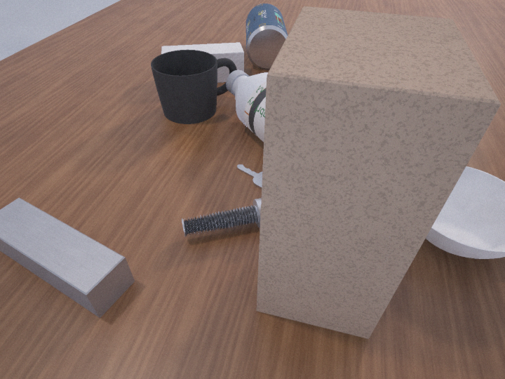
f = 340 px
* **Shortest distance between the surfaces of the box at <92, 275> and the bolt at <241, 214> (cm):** 4.8
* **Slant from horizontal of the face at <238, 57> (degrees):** 90
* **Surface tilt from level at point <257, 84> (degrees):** 26
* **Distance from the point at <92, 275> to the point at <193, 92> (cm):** 23.6
